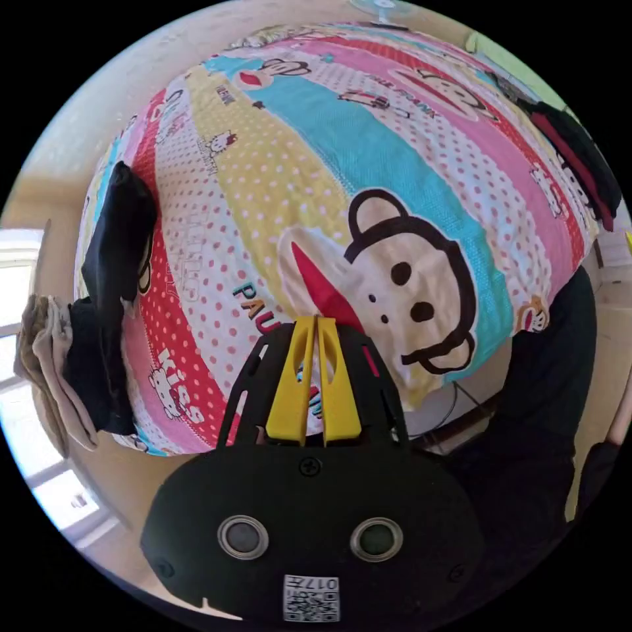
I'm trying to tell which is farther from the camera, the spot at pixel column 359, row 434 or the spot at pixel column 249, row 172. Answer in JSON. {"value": "spot at pixel column 249, row 172"}
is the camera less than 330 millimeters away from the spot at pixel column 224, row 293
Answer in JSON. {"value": true}
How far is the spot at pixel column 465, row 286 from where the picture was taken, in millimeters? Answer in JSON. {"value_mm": 133}
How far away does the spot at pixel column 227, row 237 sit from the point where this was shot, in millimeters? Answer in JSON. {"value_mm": 166}
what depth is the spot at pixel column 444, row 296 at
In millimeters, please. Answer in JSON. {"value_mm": 139}
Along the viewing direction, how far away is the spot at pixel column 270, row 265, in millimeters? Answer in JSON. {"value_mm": 161}
